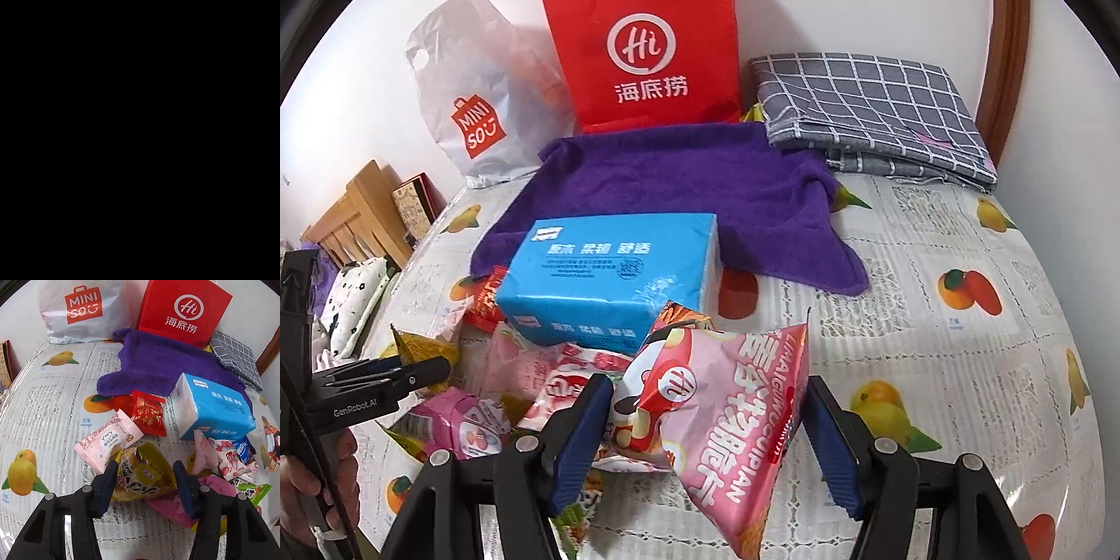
[request] Find the depth of the yellow snack packet at (145, 471).
A: 3.7 in B: 2.2 in
[reply] A
[request] Find the real distance, not the image one, between the red foil packet at (150, 416) and the strawberry-print packet at (232, 459).
A: 2.7 in B: 5.5 in C: 1.3 in
[reply] B
[request] nearer the camera? the pale pink wafer packet at (109, 439) or the point at (110, 337)
A: the pale pink wafer packet at (109, 439) B: the point at (110, 337)
[reply] A
[request] From the camera's point of view, is the strawberry-print packet at (232, 459) more than 3 in away?
A: No B: Yes
[reply] B
[request] The point at (174, 510) or the point at (70, 403): which one is farther away from the camera?
A: the point at (174, 510) B: the point at (70, 403)
[reply] B
[request] Camera distance of the red foil packet at (150, 416)?
A: 3.4 in B: 6.9 in
[reply] B
